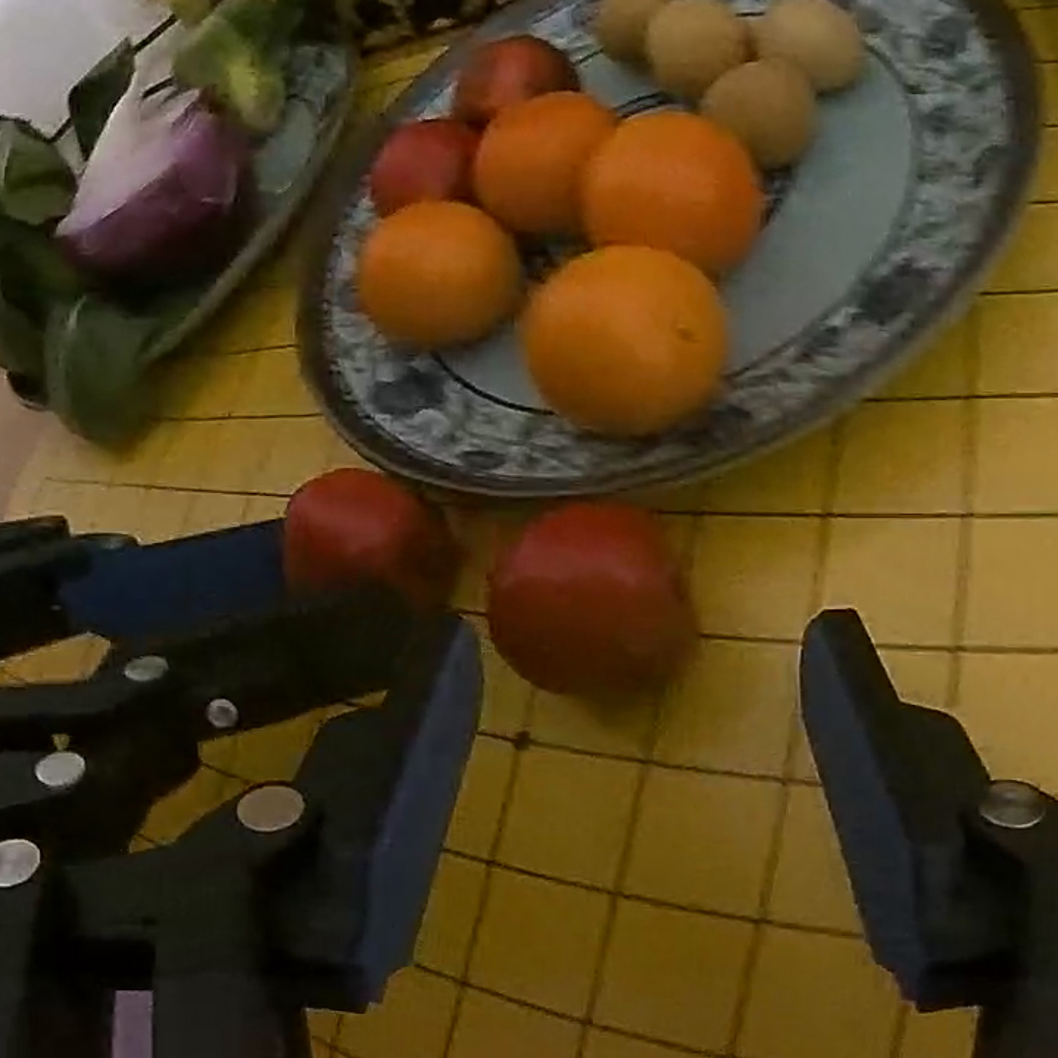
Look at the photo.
### Not the length, the width: how wide is the orange at (627, 339)? Roughly is fine. Write numbers in words.
three centimetres

### Which is farther from the spot the photo was taken from, the orange at (627, 339) or the fruit plate at (889, 225)?
the fruit plate

